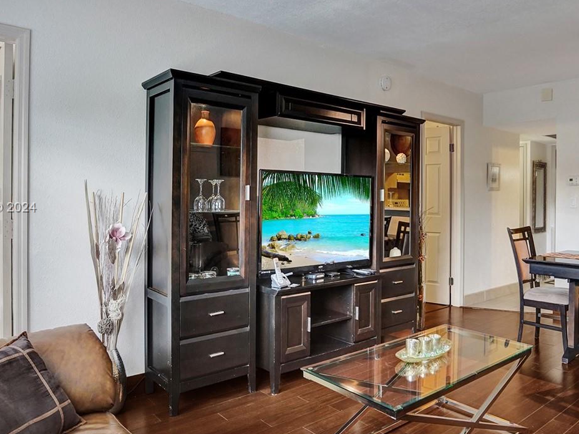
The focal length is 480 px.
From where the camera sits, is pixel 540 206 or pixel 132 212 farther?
pixel 540 206

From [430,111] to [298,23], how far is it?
85.1 inches

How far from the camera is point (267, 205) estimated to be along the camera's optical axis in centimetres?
349

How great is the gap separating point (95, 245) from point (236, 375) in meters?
1.20

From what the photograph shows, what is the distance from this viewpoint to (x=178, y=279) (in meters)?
2.99

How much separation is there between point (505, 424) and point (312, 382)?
1476 millimetres

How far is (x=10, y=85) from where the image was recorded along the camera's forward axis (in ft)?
9.62

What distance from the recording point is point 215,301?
3105mm

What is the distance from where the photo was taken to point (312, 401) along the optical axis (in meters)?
3.07

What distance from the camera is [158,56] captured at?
3.40 m

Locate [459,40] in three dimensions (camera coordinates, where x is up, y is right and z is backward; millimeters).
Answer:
(1571, 1521, -4085)

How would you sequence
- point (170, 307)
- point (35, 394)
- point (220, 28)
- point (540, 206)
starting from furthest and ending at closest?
point (540, 206)
point (220, 28)
point (170, 307)
point (35, 394)

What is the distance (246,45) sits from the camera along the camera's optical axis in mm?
3822

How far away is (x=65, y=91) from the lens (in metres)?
3.06

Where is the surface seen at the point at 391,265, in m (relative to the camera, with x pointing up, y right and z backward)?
(-0.43, 0.91, -4.13)

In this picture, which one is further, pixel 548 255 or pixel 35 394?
pixel 548 255

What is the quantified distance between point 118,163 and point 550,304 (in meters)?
3.53

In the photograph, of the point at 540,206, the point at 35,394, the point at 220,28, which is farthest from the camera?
the point at 540,206

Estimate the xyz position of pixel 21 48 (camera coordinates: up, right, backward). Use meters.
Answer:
(0.97, -1.53, -2.90)

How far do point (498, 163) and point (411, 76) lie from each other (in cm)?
200

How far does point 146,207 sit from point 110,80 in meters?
0.85

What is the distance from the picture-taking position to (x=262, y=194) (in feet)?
11.4
